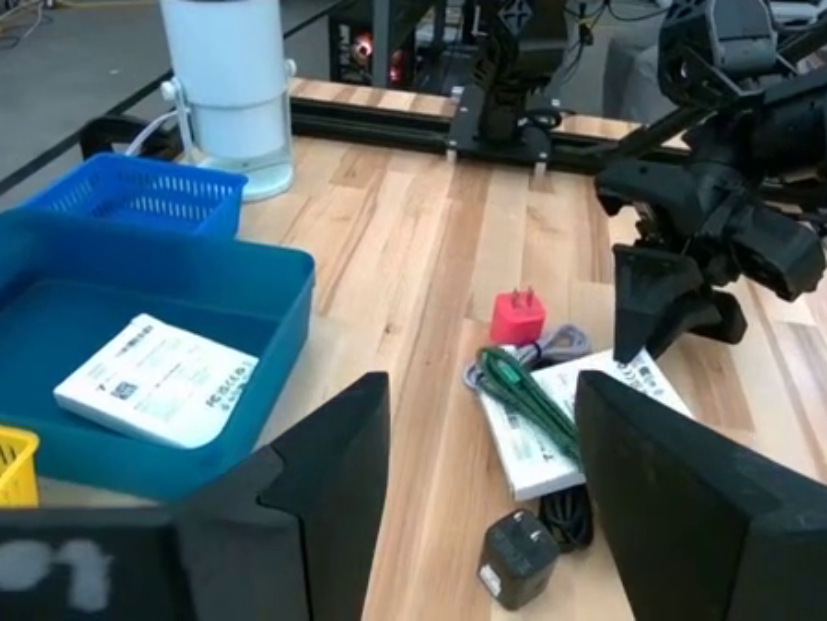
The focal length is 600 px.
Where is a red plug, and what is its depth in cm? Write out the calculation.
Pixel: (518, 310)
Edge pixels: (517, 292), (517, 345)
Apparent size = 345 − 292 = 53 px
Actual size ≈ 4.2 cm
Depth = focal length × actual size / apparent size = 600 × 4.2 / 53 = 47.5 cm
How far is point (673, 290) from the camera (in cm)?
39.8
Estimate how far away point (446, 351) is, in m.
0.469
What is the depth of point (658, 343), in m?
0.417
